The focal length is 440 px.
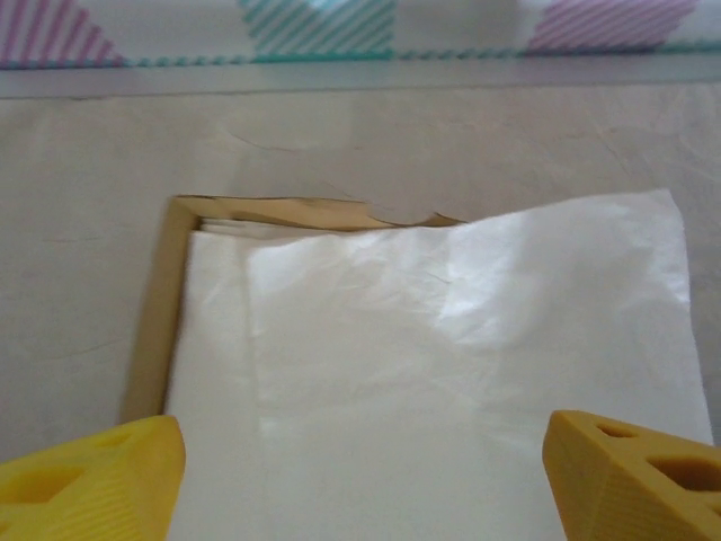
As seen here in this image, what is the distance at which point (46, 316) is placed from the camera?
25.2cm

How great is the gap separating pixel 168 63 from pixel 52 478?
0.289 meters

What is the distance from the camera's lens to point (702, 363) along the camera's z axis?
0.242 m

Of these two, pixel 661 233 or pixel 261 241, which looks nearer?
pixel 661 233

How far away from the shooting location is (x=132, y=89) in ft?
0.937

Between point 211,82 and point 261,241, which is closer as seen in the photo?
point 261,241

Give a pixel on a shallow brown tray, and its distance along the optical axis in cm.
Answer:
(152, 327), 20.0 cm

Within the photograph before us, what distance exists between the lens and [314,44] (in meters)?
0.279

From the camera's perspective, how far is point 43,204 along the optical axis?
26.2 cm

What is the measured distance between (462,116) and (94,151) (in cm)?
22.8

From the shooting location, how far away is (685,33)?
0.277 metres

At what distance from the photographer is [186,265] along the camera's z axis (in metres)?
0.221

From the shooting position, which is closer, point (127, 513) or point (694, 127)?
point (127, 513)

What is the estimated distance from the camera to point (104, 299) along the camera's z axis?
0.830 ft

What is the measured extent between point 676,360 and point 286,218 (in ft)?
0.572

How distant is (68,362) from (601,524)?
0.877ft

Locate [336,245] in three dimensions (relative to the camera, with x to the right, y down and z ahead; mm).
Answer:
(-9, -13, 219)

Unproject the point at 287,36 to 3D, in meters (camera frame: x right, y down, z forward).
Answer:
(-0.042, -0.145, 0.271)
